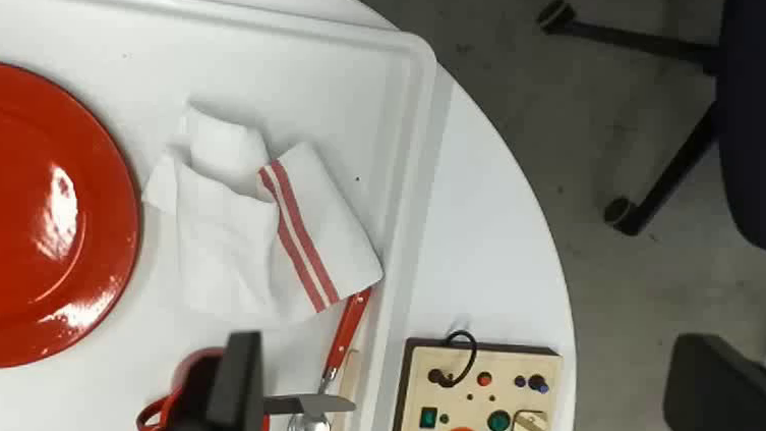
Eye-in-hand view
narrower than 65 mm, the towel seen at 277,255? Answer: no
